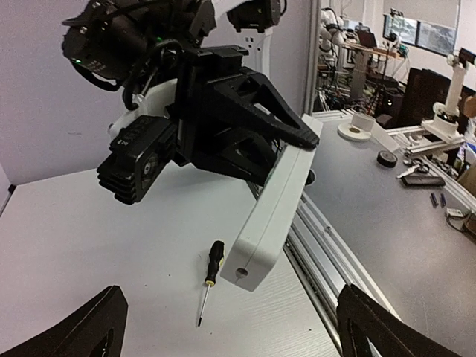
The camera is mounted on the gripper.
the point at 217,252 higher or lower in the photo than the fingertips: higher
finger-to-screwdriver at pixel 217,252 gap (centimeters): 33.9
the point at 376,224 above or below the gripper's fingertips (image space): above
